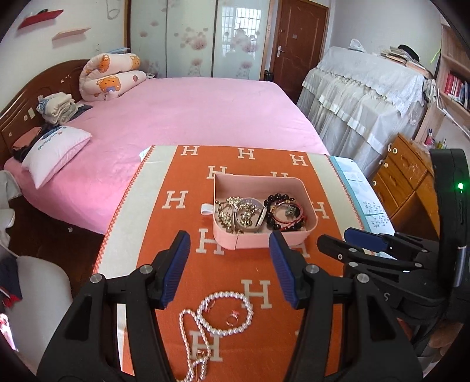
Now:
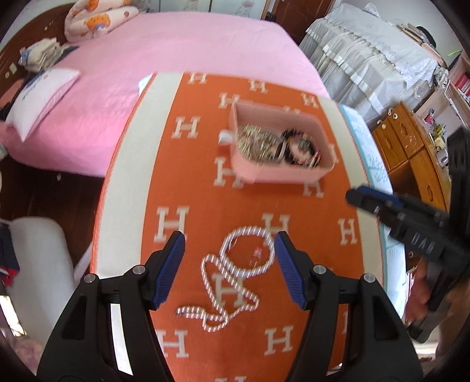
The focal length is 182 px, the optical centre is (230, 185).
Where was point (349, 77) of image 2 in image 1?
[346, 124]
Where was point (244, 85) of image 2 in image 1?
[233, 154]
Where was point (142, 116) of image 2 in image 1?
[138, 187]
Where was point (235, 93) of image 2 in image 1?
[223, 162]
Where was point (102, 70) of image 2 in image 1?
[111, 135]
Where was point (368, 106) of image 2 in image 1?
[368, 148]
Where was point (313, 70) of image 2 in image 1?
[310, 125]
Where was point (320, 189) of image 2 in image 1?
[305, 250]
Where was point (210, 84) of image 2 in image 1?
[201, 155]
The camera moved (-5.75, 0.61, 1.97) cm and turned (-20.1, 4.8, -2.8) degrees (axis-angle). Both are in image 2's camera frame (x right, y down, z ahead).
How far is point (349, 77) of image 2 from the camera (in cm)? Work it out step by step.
Match in image 1: (346, 124)
Lens distortion: too large to triangulate
Estimated depth ≈ 105.8 cm
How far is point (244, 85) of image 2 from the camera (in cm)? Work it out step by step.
Match in image 1: (233, 154)
Lens distortion: too large to triangulate
Estimated depth ≈ 39.4 cm
